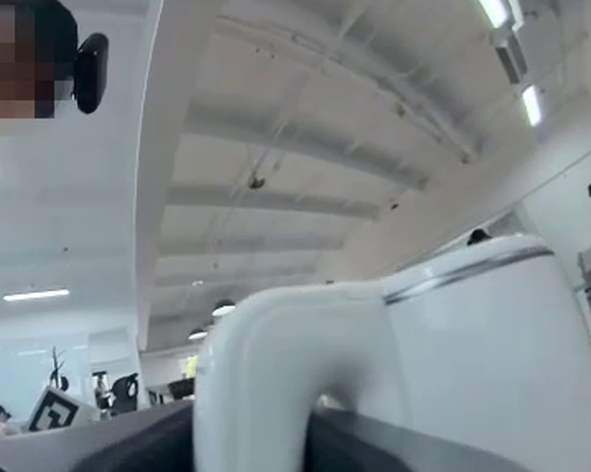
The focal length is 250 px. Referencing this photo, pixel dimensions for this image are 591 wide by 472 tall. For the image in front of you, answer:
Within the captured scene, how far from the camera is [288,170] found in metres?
4.316

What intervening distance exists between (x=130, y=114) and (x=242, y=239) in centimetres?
384.7

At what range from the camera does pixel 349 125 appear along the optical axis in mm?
3744

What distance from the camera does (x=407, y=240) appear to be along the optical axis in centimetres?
651.0

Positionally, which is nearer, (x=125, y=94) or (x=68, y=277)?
(x=125, y=94)

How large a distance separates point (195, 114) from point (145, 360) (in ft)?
25.649

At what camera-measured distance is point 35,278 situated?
11.702 feet

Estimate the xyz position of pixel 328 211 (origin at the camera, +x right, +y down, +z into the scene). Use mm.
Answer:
(753, -567, 5761)

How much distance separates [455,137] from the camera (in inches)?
170.28

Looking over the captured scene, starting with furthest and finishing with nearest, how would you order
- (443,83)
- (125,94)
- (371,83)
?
(443,83) → (371,83) → (125,94)

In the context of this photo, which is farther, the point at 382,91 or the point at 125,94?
the point at 382,91

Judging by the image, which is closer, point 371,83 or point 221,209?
point 371,83

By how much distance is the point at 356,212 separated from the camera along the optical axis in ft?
21.096

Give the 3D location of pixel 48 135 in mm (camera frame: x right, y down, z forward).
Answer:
(-2758, -1317, 1984)

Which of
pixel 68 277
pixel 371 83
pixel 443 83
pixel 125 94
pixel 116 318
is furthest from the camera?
pixel 116 318

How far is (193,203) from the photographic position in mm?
4067

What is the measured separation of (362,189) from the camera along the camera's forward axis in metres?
5.682

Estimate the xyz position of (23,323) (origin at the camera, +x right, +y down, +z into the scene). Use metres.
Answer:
(-6.514, 1.883, 3.583)

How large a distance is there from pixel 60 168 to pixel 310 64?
10.871ft

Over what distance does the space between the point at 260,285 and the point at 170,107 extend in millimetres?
7045

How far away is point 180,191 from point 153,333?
582.6 cm

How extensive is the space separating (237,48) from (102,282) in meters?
5.496

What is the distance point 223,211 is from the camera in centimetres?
463.0
